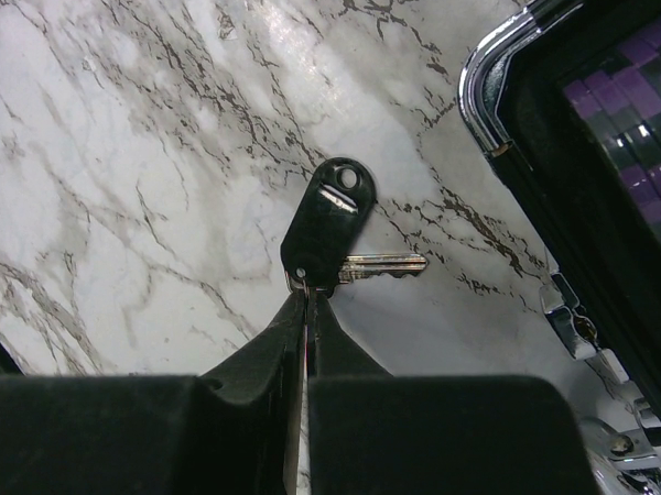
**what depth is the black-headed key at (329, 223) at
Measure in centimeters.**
14.4

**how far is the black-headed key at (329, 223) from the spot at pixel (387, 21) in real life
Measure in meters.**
0.062

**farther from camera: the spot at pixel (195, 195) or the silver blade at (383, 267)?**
spot at pixel (195, 195)

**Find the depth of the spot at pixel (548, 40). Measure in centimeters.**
7.6

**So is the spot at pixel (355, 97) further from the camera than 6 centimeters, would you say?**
Yep.

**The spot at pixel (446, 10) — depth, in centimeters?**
11.1

